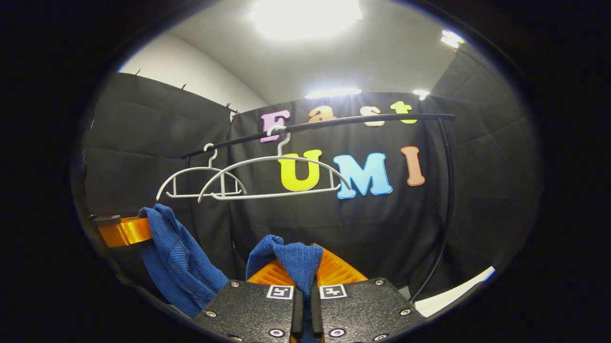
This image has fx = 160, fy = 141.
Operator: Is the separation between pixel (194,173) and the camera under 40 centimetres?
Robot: no
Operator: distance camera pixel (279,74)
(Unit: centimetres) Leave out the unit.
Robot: 206.9
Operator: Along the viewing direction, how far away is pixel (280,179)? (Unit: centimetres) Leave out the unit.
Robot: 104.2
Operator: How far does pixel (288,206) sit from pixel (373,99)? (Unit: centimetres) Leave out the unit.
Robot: 119.7
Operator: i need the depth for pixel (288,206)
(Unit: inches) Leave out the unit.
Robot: 37.5
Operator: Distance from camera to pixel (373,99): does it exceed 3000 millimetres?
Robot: no
